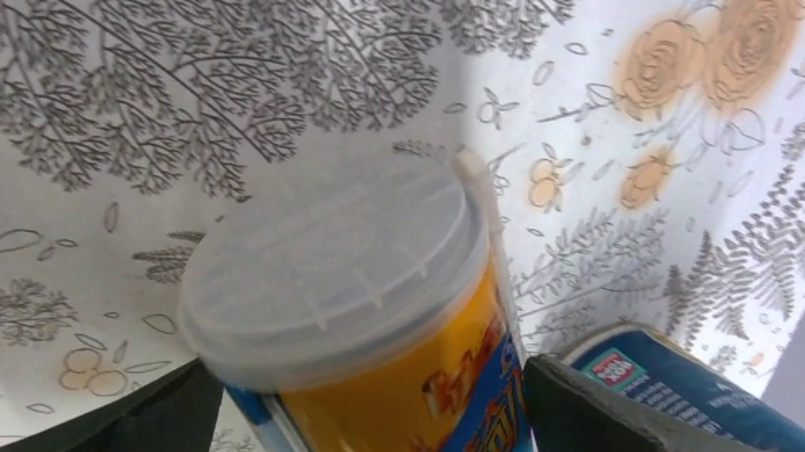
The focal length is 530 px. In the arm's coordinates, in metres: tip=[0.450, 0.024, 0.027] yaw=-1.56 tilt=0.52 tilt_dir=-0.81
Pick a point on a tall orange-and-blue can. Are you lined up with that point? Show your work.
Tall orange-and-blue can: pixel (384, 411)
Going straight down, the gripper lands at: (372, 360)
Error right in the picture ≈ -0.013 m, ignoring height (the point only appears right of the landing spot because of the viewpoint)
Error up in the picture ≈ 0.017 m, ignoring height (the point only appears below the landing spot because of the viewpoint)
Picture right, in the arm's axes = (cos(yaw), sin(yaw)) = (cos(-1.56), sin(-1.56)) = (0.011, -1.000)
Picture up, in the arm's axes = (-sin(yaw), cos(yaw)) = (1.000, 0.011)
Move = error right × picture right + error up × picture up = -0.013 × (0.011, -1.000) + 0.017 × (1.000, 0.011) = (0.017, 0.013) m
Target = tip + move = (0.450, 0.024) + (0.017, 0.013) = (0.467, 0.037) m
Distance to move = √(0.017² + 0.013²) = 0.021 m
Lined up (within 0.02 m)? 0.021 ≥ 0.02, so no
